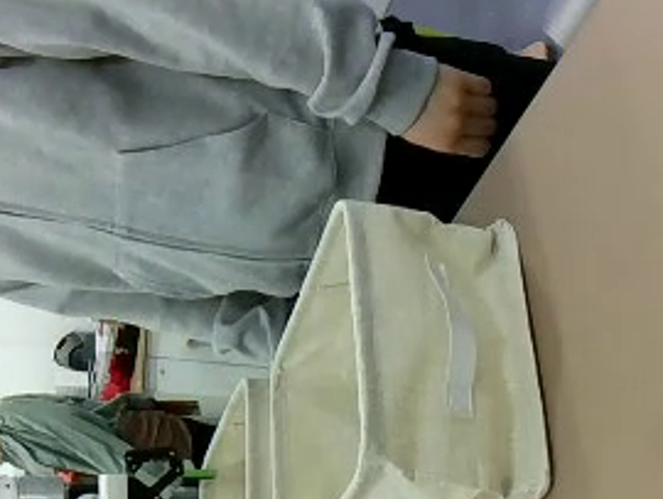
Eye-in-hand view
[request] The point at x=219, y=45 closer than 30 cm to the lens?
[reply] Nope.
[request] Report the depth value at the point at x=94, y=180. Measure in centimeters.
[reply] Roughly 79.4 cm.
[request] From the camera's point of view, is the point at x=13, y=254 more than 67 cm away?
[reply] Yep.
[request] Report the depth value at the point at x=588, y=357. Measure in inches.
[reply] The point at x=588, y=357 sits about 21.1 in away.
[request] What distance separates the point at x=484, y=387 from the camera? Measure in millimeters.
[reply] That's 573 mm.
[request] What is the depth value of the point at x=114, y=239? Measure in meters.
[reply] The camera is 0.835 m from the point at x=114, y=239.
